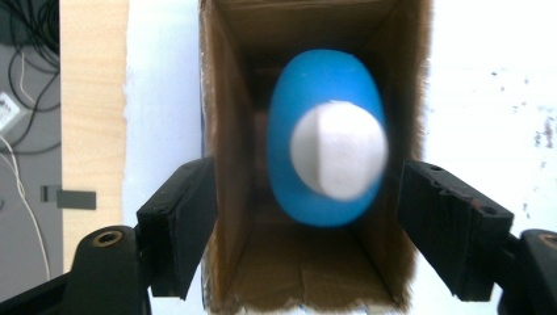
Input: Tell me the distance from the viewpoint to the blue bottle @ (296, 92). (in centimetres)
Output: 12.4 cm
Input: For a 6 cm opening, is the white cap @ (338, 158) narrow enough? True or false?
Output: true
Input: Find the distance between the cardboard box @ (226, 197) and the camera. (in centimetres)
Output: 15.0 cm
Input: please estimate depth for the white cap @ (338, 158)
(in centimetres)
Output: 9.7 cm
Input: What distance is there between the cardboard box @ (226, 197) and the blue bottle @ (296, 92)? (in centimetres)
Output: 6.6 cm
